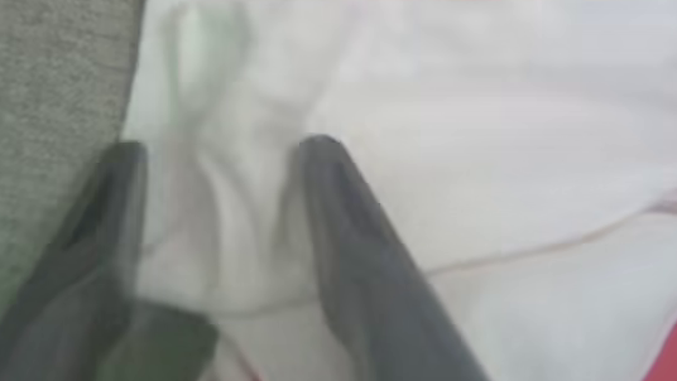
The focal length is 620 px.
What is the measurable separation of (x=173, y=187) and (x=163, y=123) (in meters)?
0.01

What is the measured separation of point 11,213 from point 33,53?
0.085 ft

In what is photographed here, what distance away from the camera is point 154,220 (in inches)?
4.05

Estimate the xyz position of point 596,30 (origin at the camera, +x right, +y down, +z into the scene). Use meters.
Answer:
(0.052, -0.033, 0.131)

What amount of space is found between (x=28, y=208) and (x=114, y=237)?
2.3cm

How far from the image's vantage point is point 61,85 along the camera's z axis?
0.315 ft

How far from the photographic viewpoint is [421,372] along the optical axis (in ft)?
0.23

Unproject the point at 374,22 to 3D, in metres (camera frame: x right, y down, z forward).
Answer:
(0.007, -0.032, 0.116)

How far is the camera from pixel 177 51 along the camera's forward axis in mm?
107

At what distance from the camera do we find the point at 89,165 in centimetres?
9.9

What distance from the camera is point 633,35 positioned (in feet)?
0.44

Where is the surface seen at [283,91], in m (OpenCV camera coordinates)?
(-0.009, -0.017, 0.106)

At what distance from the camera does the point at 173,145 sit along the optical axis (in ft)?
0.34

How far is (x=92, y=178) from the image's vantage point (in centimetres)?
9.0

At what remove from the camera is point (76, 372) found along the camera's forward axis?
69 millimetres
